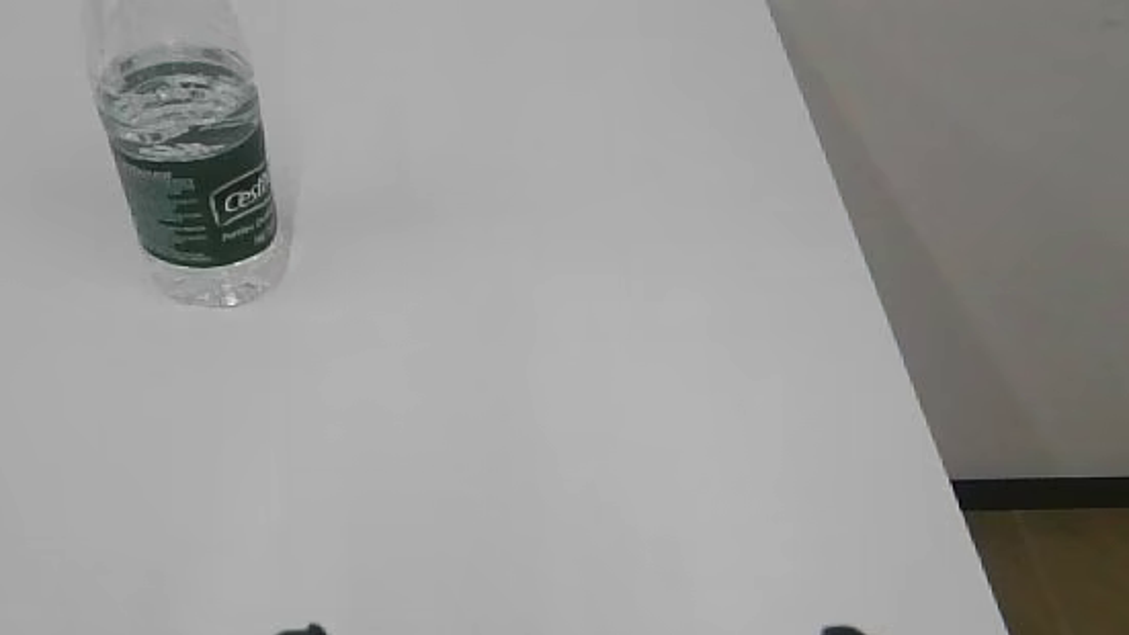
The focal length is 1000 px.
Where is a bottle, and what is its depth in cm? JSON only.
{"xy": [187, 160], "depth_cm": 39.0}
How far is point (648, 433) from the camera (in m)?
0.433
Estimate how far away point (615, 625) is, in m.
0.375
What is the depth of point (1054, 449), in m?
1.279
